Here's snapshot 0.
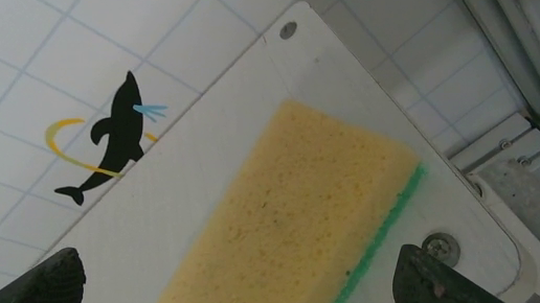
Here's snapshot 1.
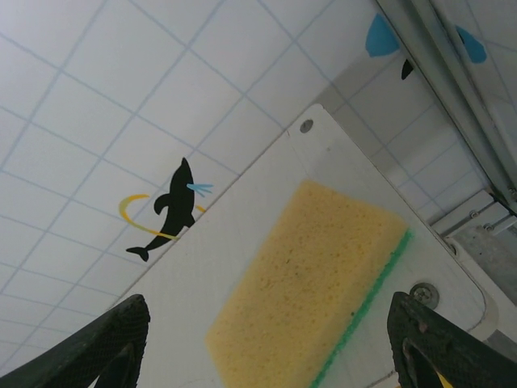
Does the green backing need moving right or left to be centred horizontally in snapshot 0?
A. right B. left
B
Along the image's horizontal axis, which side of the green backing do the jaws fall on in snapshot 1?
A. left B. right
A
